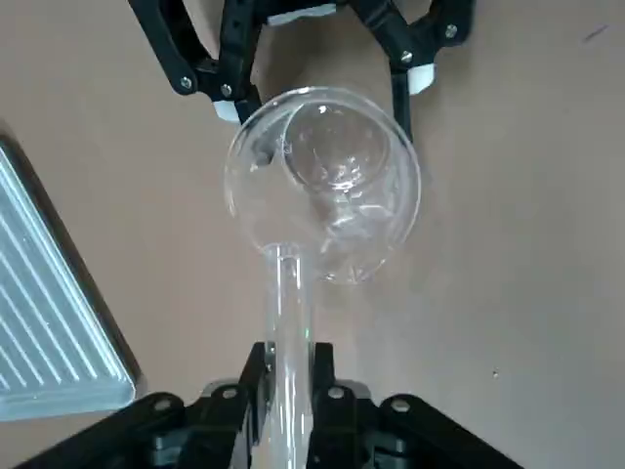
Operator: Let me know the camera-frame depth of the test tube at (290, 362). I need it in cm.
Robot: It's about 15.4 cm away.
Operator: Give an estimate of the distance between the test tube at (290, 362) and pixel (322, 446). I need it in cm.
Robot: I get 7.6 cm.
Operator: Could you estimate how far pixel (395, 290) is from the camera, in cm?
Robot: Close to 27.3 cm.
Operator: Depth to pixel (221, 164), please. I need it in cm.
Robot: Somewhere near 25.1 cm.
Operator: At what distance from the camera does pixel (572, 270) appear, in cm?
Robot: Depth: 25.1 cm.
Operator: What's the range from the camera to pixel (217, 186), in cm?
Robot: Estimated at 25.7 cm.
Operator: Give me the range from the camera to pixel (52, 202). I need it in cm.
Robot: 27.7 cm.
